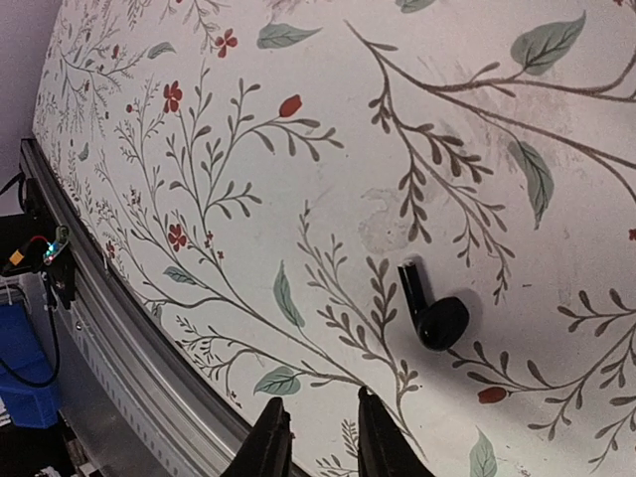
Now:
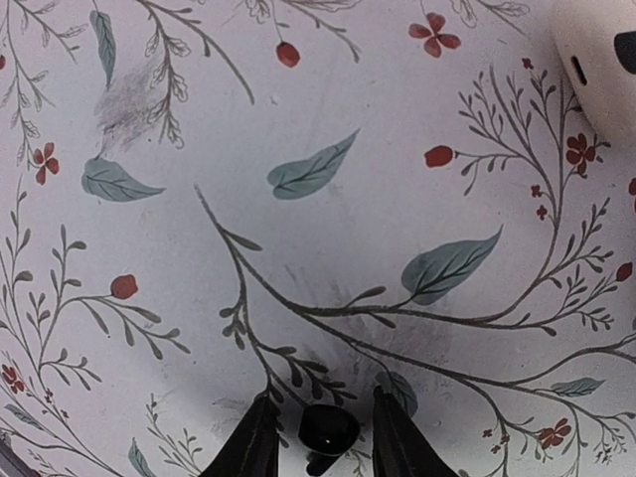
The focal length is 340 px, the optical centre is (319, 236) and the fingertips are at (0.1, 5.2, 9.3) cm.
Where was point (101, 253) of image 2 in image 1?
[272, 87]
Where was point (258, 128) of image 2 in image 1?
out of view
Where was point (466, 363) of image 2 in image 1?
[591, 134]
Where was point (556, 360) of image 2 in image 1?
out of view
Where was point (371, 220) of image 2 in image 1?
[476, 14]
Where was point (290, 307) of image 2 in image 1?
[425, 88]
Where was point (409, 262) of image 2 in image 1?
[514, 41]
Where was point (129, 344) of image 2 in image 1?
[291, 155]
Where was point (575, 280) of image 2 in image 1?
out of view
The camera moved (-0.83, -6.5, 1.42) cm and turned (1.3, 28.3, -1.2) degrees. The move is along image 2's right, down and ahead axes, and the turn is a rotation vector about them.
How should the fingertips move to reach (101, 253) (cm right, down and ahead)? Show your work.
Match in image 1: (272, 87)
Lens distortion: too large to triangulate
Depth by eye ≈ 9.2 cm
Right of the camera ≈ -6.9 cm
Down from the camera ≈ 0.5 cm
Offset = (right, down, depth) - fingertips = (-6.9, 0.5, 9.2) - (0.1, 5.2, 9.3) = (-7.0, -4.7, -0.1) cm
Is that point where the fingertips would close? no
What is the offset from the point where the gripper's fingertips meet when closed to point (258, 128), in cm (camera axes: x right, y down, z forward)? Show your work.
Match in image 1: out of view, so can't triangulate
Depth by eye ≈ 8.6 cm
Right of the camera ≈ -1.6 cm
Down from the camera ≈ -2.9 cm
Offset = (right, down, depth) - fingertips = (-1.6, -2.9, 8.6) - (0.1, 5.2, 9.3) = (-1.7, -8.1, -0.7) cm
Is that point where the fingertips would close? no
